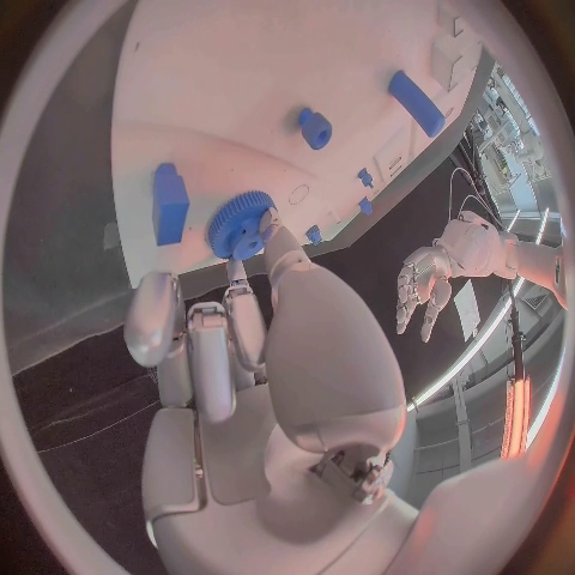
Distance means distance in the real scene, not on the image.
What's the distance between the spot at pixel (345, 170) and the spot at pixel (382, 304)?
Approximately 954 millimetres.
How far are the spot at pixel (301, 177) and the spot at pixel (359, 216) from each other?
That's roughly 308 millimetres.
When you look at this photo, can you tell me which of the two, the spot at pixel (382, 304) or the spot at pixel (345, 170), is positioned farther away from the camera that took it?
The spot at pixel (382, 304) is farther.
